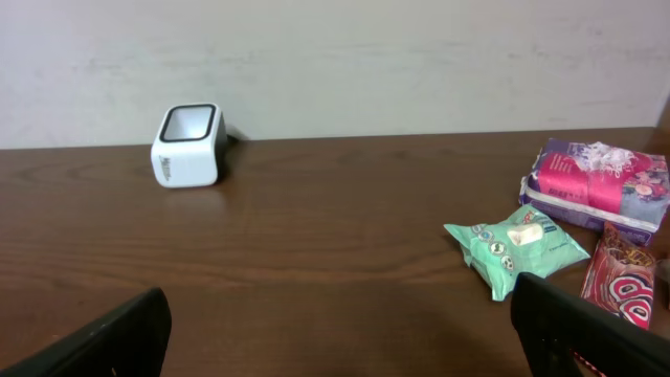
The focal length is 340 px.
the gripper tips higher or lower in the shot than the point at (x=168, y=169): lower
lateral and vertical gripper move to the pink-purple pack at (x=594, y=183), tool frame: 274 mm to the right; 72 mm down
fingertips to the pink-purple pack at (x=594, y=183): 380 mm
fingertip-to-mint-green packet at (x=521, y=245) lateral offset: 171 mm to the right
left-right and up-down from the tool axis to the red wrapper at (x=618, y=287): 238 mm to the right; 122 mm down
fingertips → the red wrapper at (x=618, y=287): 307 mm
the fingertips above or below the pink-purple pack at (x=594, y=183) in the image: below
